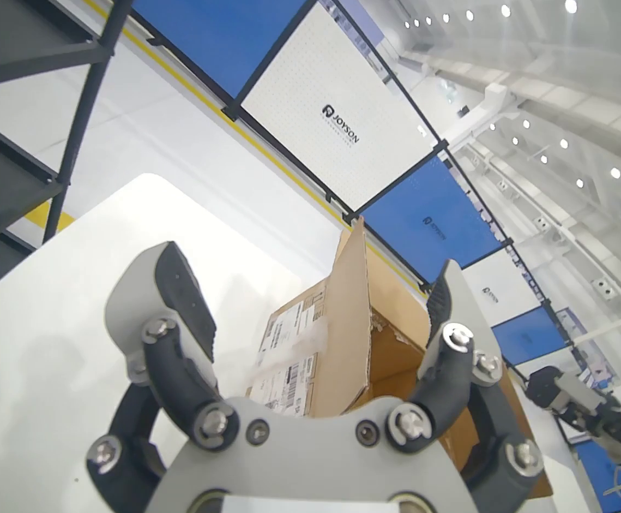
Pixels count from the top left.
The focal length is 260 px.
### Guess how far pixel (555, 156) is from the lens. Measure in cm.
464.8 cm.

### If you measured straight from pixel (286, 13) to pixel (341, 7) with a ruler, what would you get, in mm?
386 mm.

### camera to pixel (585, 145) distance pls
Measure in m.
3.786 m.

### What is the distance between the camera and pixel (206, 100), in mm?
2083 mm.

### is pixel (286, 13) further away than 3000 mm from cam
No.

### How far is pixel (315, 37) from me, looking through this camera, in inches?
71.4 in.

